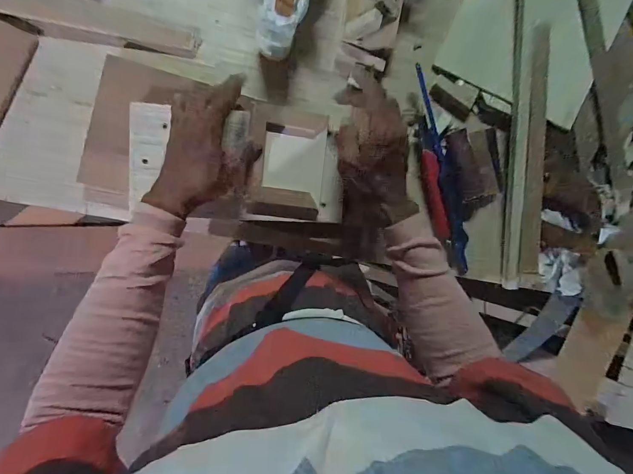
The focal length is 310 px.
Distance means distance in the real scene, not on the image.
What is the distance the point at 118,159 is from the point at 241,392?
343mm

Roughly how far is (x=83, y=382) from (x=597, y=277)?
0.682 m

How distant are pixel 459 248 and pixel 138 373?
17.12 inches

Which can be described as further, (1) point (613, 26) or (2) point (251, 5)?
(1) point (613, 26)

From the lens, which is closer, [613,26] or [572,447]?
[572,447]

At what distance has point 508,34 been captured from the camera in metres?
0.458

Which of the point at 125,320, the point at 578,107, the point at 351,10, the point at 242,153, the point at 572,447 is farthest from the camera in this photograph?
the point at 578,107

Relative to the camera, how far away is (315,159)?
15.76 inches

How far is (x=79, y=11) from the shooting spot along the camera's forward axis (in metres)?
0.395

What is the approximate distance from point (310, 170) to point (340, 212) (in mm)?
67

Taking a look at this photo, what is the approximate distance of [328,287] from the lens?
1.376 ft

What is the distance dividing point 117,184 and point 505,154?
0.552 m

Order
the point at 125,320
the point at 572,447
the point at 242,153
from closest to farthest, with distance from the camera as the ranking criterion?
the point at 572,447 → the point at 125,320 → the point at 242,153

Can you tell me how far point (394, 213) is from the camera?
34.1cm

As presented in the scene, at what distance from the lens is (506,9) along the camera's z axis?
45.6 centimetres

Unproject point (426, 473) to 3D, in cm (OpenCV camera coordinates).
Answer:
(5.6, 12.2, 15.9)

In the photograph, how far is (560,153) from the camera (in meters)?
0.473

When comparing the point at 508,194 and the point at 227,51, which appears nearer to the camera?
the point at 227,51

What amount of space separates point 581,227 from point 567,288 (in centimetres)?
10.3

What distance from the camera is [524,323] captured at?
0.536 meters

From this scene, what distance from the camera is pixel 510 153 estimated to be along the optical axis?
0.460m

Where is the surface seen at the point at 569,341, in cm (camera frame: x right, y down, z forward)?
(44.0, 18.2, 53.9)

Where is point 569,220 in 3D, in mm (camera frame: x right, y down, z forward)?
(387, -25, 473)
